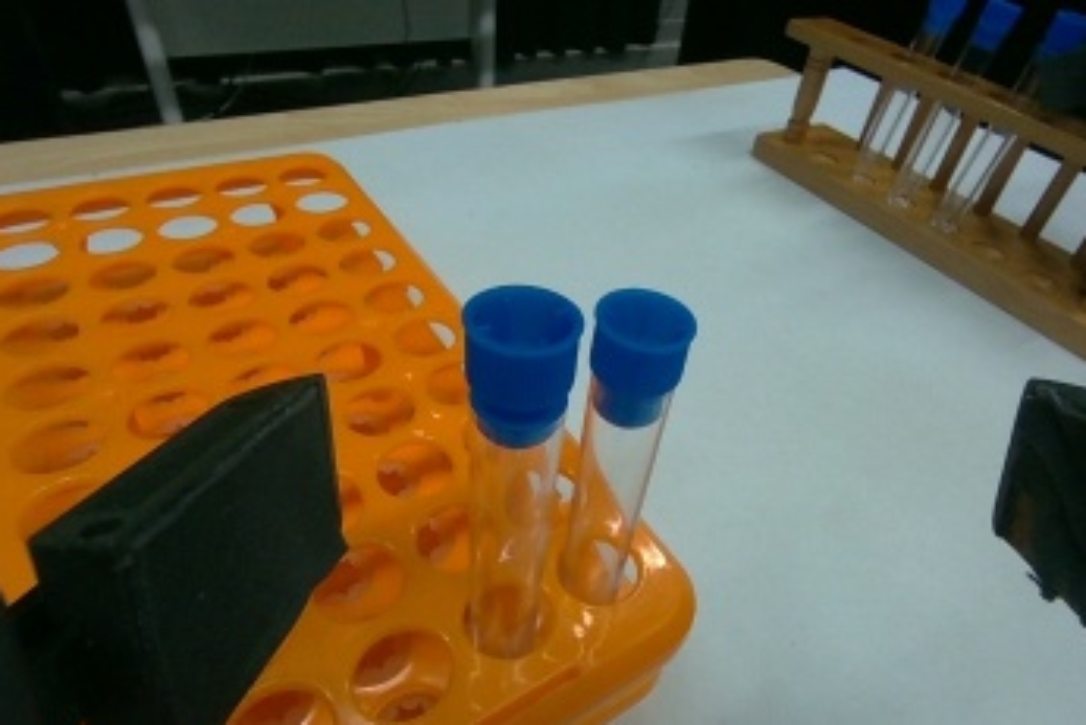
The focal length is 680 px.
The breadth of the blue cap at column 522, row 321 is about 15 millimeters.
